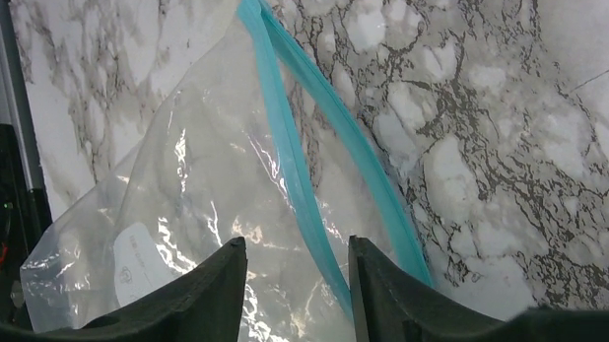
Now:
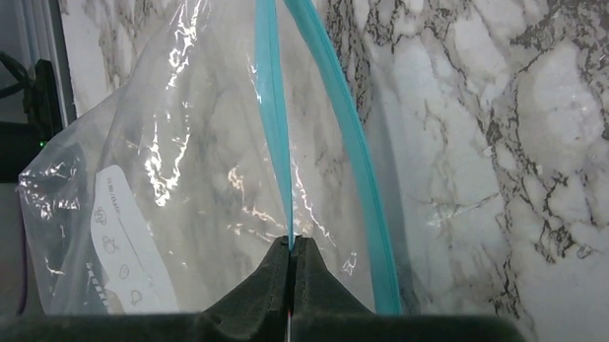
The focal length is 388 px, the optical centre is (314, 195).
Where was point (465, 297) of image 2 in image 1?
hidden
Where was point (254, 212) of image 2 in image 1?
moved
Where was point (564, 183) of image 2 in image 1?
[458, 230]
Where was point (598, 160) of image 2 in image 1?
[478, 213]
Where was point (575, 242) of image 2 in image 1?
[469, 271]
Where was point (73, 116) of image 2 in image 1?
[39, 178]
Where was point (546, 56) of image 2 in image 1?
[439, 143]
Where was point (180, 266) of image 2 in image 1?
hidden
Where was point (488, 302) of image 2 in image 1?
hidden
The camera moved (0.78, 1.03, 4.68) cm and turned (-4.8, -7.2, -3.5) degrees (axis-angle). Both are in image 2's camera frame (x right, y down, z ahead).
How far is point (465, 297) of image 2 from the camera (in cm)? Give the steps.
Match in image 1: hidden, so can't triangulate
Depth by eye ≈ 14.5 cm
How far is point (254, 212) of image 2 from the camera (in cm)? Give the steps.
Match in image 1: it moved, so can't triangulate
Depth by eye ≈ 21.7 cm
